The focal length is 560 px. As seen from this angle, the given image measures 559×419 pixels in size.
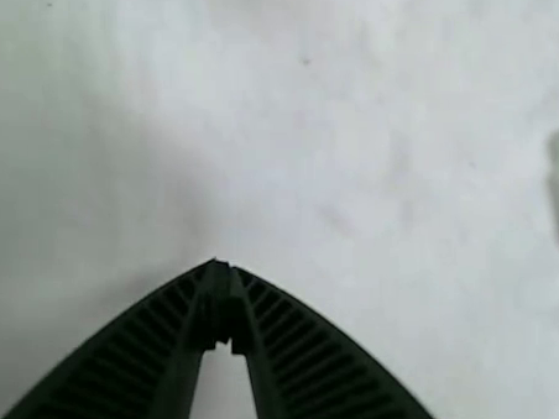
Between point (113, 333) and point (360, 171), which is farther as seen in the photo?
point (360, 171)

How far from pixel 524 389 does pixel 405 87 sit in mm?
86

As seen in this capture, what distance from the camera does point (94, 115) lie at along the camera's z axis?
4.93 inches

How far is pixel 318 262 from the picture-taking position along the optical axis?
5.44 inches

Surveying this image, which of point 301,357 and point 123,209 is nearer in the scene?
point 301,357

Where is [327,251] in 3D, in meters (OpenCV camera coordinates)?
(0.012, 0.010, 0.137)

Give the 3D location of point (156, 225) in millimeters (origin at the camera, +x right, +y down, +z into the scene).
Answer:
(-30, 4, 135)

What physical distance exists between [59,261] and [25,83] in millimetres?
44

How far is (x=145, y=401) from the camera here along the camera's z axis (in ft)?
0.29

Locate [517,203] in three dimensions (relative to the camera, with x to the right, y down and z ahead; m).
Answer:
(0.055, -0.001, 0.132)

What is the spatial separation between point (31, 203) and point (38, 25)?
0.138 ft

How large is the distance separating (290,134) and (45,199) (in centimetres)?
6.1

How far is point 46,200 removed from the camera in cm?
13.3

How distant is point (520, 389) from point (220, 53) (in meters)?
0.11

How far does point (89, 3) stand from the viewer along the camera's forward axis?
0.12m

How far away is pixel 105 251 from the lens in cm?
13.8

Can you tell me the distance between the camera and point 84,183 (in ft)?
0.43

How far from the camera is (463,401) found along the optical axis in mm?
151

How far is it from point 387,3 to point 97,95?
0.07 meters

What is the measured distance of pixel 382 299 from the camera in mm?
141

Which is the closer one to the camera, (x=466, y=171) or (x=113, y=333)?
(x=113, y=333)
